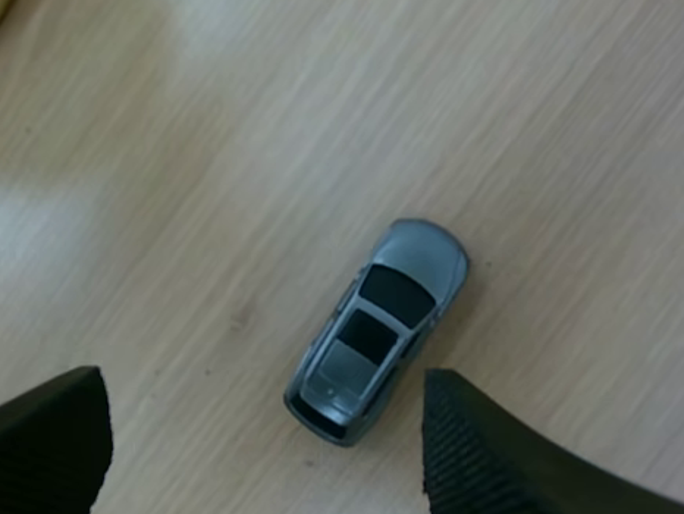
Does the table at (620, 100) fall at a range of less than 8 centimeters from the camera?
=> No
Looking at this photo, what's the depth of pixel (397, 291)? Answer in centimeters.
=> Approximately 15.6 centimeters
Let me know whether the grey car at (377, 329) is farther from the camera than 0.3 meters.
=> No
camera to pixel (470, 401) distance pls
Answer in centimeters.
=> Approximately 10.0 centimeters
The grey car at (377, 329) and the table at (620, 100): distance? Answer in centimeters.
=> Approximately 10.0 centimeters
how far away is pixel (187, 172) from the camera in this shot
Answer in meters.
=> Approximately 0.196 meters
